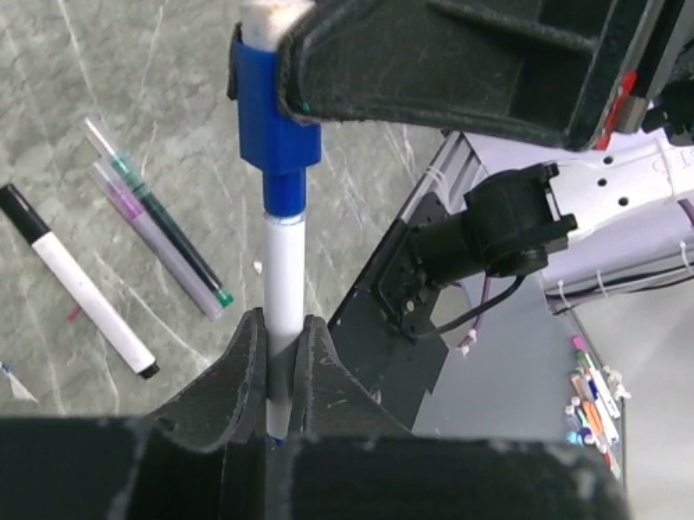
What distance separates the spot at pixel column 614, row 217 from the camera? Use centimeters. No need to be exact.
44 cm.
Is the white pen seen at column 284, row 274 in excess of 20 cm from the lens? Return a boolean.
False
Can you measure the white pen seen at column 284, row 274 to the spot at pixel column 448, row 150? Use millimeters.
643 mm.
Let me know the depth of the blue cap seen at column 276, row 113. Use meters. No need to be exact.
0.10 m.
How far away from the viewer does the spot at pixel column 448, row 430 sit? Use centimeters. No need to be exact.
50 cm.
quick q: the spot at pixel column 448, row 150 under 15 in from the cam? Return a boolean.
False
